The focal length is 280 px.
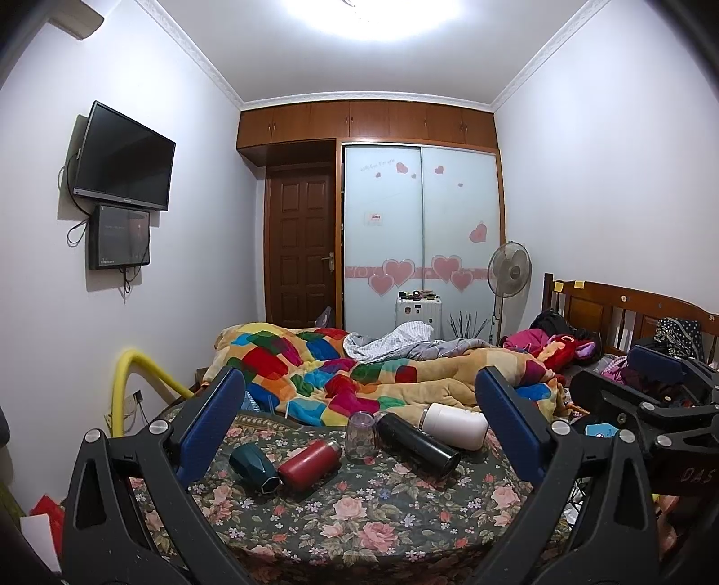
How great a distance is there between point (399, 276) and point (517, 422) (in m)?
2.384

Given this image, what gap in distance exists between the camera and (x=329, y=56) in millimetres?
1553

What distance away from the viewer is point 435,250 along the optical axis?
7.851ft

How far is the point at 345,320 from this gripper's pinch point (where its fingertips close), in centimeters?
237.4

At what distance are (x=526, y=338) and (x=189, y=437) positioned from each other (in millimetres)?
1717

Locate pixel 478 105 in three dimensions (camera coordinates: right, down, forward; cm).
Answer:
(120.0, -186.0, 215.6)

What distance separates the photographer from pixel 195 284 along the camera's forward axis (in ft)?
5.861

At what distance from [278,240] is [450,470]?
2.974 metres

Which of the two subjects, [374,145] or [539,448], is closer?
[539,448]

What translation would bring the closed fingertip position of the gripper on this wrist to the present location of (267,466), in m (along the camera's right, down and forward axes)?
(-0.164, 0.278, 0.265)

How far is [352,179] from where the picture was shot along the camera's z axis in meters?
2.358

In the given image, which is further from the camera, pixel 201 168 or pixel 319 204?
pixel 319 204

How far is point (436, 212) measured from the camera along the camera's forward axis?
235.6cm

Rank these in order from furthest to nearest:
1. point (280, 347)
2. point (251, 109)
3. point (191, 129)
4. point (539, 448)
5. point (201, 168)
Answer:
point (251, 109), point (201, 168), point (191, 129), point (280, 347), point (539, 448)

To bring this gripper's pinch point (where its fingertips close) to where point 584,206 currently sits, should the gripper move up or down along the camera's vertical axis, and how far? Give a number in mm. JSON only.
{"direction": "up", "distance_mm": 530}

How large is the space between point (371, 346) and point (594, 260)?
4.465 ft

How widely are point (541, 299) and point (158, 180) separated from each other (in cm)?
267.5

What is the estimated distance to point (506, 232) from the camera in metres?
2.314

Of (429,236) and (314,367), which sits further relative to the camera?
(429,236)

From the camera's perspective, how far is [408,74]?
1.802 metres

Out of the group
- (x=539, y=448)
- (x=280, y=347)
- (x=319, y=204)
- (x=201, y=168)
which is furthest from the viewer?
(x=319, y=204)

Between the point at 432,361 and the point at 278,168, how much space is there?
285.2 centimetres

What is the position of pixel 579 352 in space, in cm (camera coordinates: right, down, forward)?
(100.1, 28.5, 94.8)

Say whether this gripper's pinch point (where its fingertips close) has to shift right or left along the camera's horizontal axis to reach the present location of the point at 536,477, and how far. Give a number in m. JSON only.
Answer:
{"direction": "right", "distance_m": 0.053}

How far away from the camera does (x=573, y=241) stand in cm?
134.8

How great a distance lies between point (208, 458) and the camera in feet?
0.242

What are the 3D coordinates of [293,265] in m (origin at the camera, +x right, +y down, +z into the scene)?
(-0.759, -0.273, 3.063)
